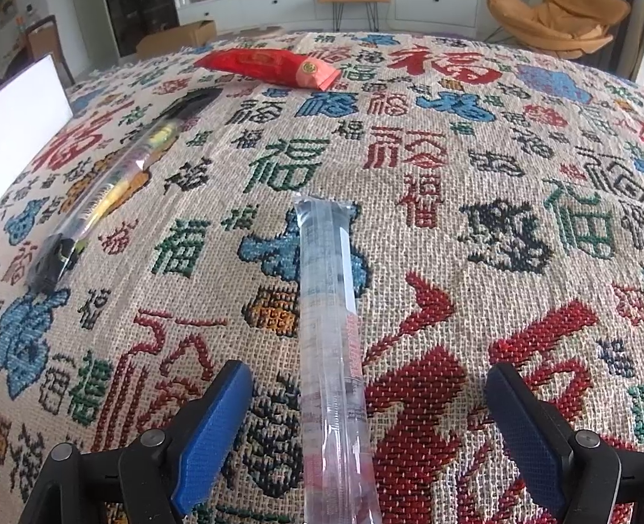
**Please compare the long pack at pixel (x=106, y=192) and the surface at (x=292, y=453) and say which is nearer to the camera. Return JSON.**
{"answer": "surface at (x=292, y=453)"}

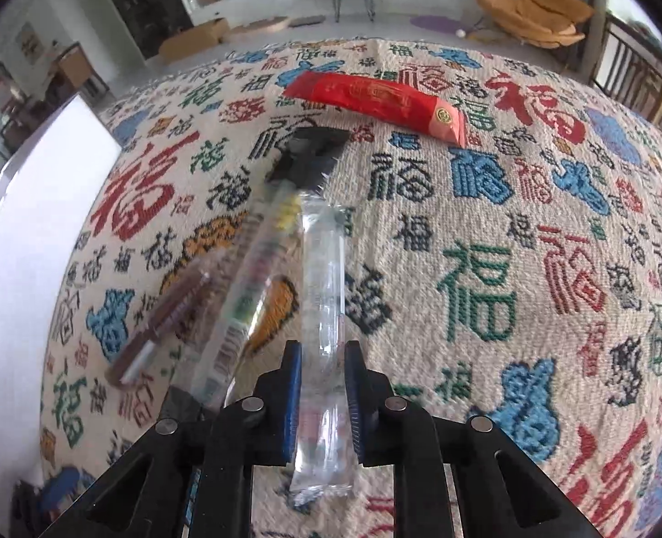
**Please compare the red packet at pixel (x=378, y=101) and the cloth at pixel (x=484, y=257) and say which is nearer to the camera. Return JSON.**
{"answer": "cloth"}

